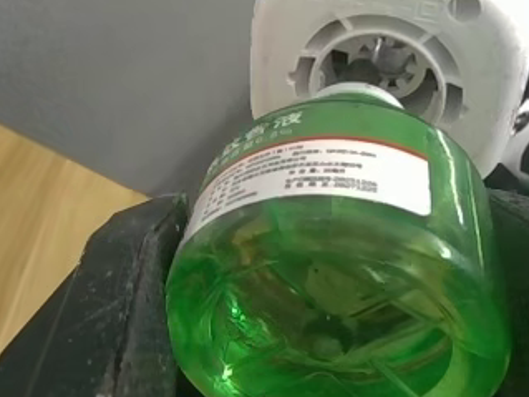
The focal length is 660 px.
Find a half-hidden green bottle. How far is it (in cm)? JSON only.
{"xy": [335, 311], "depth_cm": 8.3}
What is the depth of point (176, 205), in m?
0.091
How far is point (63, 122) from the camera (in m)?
0.818
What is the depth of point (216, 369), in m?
0.089
